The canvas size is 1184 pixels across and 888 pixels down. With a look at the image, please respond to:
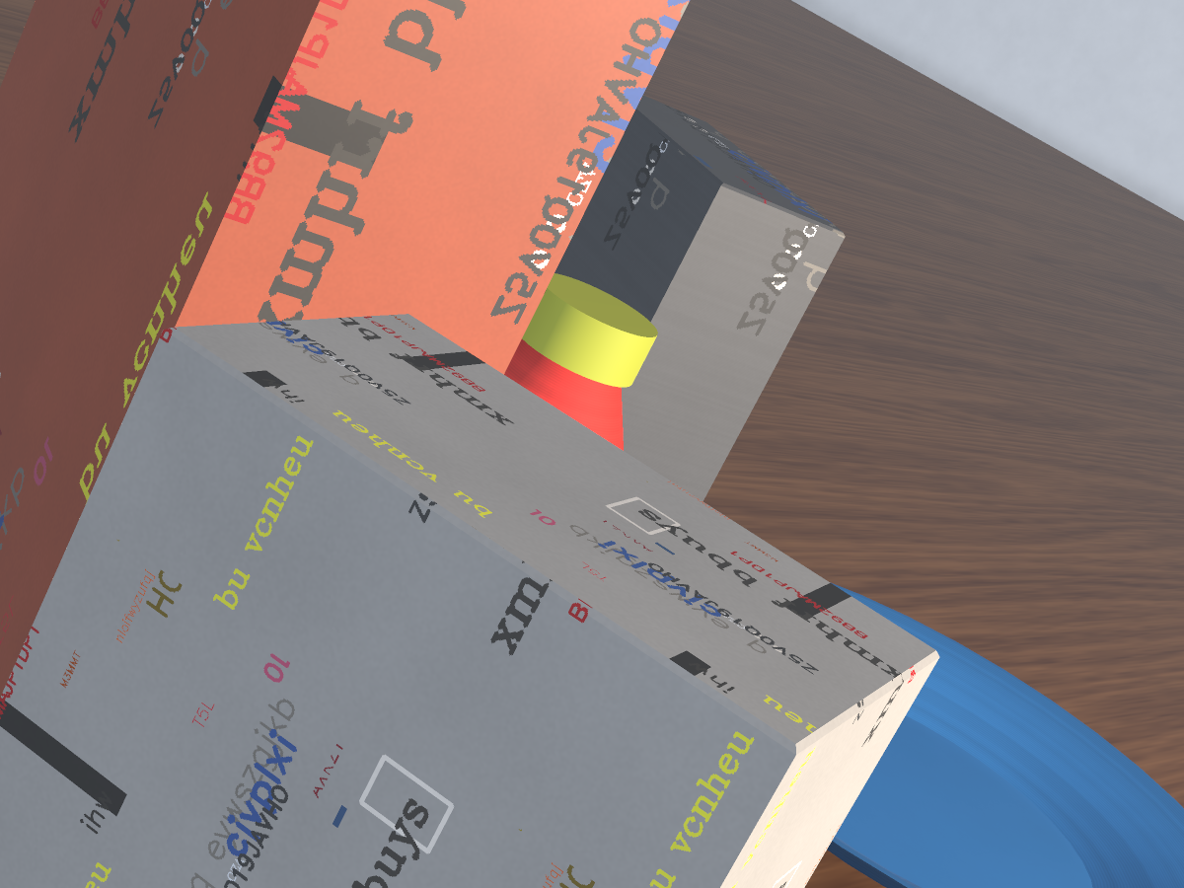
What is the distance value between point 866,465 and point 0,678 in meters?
0.746

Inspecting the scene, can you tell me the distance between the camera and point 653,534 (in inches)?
11.17

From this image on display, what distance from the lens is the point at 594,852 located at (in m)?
0.250

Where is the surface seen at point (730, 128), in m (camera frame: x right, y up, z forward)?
(0.135, 0.307, 2.060)

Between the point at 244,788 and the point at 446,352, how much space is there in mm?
77

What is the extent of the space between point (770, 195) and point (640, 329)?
0.283ft

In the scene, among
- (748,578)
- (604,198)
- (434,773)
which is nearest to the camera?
(434,773)

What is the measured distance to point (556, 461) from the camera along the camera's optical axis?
293 millimetres

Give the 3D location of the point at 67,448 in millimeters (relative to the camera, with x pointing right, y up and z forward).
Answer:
(-94, -1, 378)

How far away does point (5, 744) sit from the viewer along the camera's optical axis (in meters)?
0.285

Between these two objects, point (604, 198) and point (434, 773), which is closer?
point (434, 773)

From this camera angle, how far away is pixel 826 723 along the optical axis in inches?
9.84

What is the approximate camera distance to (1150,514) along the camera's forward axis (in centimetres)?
130.8

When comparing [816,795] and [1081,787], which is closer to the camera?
[816,795]

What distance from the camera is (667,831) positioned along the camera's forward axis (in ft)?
0.807

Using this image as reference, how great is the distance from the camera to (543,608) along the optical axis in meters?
0.250

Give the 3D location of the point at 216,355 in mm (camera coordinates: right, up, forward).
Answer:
(-47, 11, 267)

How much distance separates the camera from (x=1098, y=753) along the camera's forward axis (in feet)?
2.503

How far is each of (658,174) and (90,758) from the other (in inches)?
12.25

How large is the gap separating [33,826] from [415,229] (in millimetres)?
124

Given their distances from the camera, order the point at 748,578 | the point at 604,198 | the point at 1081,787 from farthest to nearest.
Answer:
the point at 1081,787, the point at 604,198, the point at 748,578

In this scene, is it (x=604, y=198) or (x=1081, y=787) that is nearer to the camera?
(x=604, y=198)

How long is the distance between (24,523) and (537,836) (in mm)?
169
